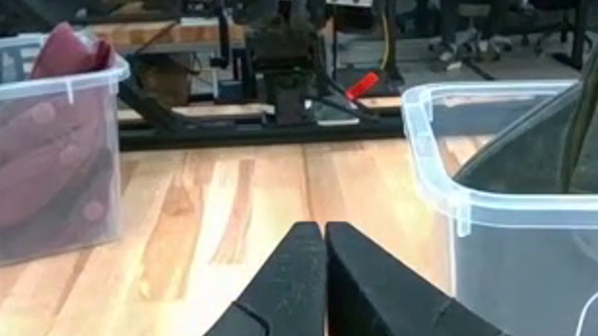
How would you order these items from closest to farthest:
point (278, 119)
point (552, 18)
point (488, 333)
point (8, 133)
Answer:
1. point (488, 333)
2. point (8, 133)
3. point (278, 119)
4. point (552, 18)

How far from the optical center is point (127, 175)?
2.230ft

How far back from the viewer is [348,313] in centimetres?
8.6

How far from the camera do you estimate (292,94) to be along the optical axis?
75.6cm

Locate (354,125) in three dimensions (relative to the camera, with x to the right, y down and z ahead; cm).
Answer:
(6.5, -5.2, 76.2)

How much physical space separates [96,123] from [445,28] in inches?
191.87

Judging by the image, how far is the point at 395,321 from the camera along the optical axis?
71 mm

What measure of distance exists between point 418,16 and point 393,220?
4765mm

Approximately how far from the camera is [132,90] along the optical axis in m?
0.72

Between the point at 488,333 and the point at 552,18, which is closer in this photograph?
the point at 488,333

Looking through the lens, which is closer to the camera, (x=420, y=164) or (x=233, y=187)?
(x=420, y=164)

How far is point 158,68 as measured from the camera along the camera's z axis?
5.635ft

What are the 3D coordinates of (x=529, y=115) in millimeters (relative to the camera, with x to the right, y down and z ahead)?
(137, -32, 382)

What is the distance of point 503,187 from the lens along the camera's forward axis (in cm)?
38.1

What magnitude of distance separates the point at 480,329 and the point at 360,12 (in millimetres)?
552

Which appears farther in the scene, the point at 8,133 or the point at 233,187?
the point at 233,187

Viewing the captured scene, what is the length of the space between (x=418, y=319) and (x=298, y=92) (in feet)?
2.28

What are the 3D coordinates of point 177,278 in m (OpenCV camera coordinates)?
(-0.092, 0.084, 0.480)

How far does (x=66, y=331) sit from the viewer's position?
420 millimetres

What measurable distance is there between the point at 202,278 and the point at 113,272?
0.07 m

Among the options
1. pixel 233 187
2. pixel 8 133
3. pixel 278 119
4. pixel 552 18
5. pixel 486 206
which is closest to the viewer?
pixel 486 206

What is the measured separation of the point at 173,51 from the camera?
168.8 centimetres

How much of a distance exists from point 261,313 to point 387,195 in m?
0.55
